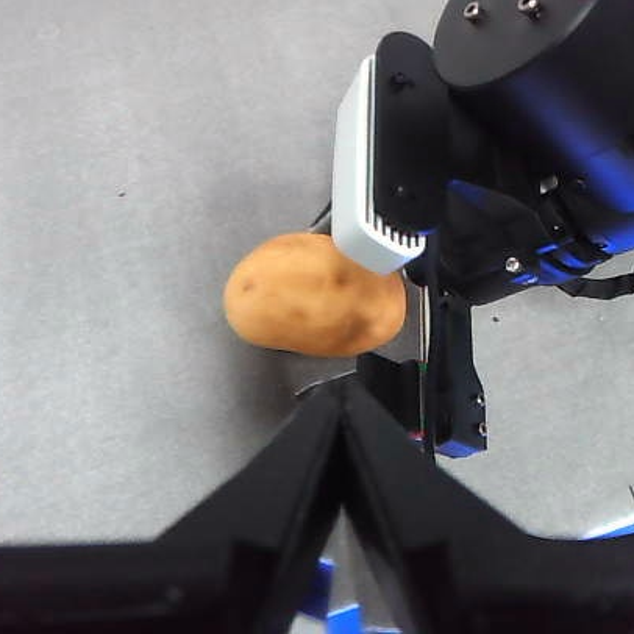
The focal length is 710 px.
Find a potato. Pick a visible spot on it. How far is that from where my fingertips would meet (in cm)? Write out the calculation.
Where the fingertips would meet: pixel (345, 430), depth ~ 12.3 cm
Potato: pixel (299, 297), depth ~ 30.0 cm
Forward = object depth - fingertip depth = 30.0 - 12.3 = 17.7 cm
Right of the fingertips ~ -1.8 cm
Down from the fingertips ~ -1.4 cm
Straight-line distance = sqrt(forward**2 + right**2 + down**2) = sqrt(17.7**2 + (-1.8)**2 + (-1.4)**2) = 17.8 cm
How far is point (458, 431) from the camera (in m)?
0.258
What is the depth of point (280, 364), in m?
0.381
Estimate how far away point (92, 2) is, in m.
0.503
